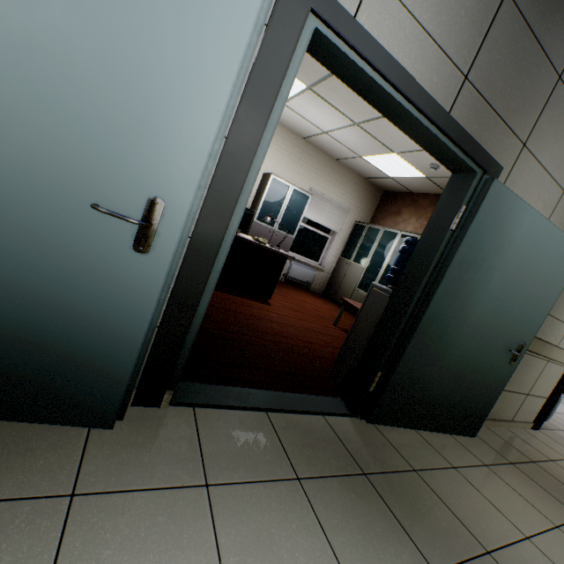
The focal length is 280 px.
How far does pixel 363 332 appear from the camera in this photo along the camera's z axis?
2.68 metres

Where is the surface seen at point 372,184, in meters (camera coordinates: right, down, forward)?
(2.43, -2.62, 7.57)

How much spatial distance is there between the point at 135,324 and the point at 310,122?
549cm

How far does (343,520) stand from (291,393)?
3.04ft

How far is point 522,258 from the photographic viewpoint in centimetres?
226

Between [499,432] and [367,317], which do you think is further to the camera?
[499,432]

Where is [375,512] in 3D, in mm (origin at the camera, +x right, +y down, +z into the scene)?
(493, 1211, 1481)

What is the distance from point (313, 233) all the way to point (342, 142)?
2397mm

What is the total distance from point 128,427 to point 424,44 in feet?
8.23

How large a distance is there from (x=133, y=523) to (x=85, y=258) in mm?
970

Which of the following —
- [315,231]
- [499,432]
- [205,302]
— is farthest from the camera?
[315,231]

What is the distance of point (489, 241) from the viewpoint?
2.09 metres

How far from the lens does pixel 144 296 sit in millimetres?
1161

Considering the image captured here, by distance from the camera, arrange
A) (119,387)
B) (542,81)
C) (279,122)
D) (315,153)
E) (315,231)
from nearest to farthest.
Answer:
(119,387), (542,81), (279,122), (315,153), (315,231)

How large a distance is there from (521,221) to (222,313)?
9.63 feet

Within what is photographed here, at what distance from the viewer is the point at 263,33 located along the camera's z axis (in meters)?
1.22

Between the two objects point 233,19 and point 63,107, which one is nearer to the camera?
point 63,107

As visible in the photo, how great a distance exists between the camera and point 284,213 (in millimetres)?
6270

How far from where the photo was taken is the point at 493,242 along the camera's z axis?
211 centimetres

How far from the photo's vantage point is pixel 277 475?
1.45 meters

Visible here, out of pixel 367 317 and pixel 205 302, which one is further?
pixel 367 317

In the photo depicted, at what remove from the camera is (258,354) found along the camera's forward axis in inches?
106

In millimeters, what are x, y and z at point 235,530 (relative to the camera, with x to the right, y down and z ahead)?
(-184, 985, 1120)
